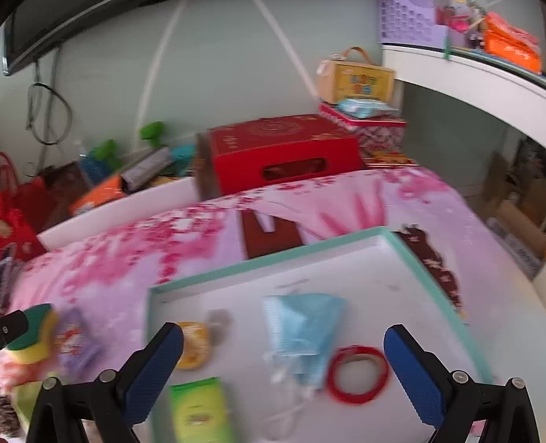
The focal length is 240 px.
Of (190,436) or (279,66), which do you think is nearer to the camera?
(190,436)

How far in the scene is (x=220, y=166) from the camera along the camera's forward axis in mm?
469

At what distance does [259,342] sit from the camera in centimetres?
20.8

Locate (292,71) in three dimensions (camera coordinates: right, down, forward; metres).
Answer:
(0.053, -0.449, 0.617)

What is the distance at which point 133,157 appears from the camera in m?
0.622

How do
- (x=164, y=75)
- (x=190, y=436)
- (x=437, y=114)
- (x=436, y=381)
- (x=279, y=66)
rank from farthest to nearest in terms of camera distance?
(x=437, y=114) > (x=279, y=66) > (x=164, y=75) > (x=190, y=436) > (x=436, y=381)

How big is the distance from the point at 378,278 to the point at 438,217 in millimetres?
180

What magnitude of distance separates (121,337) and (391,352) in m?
0.273

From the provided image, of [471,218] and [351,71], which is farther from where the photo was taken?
[351,71]

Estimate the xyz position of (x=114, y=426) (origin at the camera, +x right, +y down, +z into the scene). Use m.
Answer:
(-0.043, 0.051, 0.035)

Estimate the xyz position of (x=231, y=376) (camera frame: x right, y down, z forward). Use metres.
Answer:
(-0.039, 0.137, 0.182)

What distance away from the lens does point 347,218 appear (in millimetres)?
340

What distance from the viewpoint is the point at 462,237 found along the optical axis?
286 millimetres

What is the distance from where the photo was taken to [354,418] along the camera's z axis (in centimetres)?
13.9

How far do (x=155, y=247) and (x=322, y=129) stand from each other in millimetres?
462

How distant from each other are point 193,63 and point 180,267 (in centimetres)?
55.9

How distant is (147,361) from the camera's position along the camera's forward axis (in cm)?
6.8

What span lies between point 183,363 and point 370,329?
7.17 inches

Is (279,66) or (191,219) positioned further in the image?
(279,66)

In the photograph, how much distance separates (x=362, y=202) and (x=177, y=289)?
0.296 metres

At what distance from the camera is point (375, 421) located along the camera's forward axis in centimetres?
13.4

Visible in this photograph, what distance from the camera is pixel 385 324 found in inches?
8.09

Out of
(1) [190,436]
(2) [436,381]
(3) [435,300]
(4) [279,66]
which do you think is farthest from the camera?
(4) [279,66]
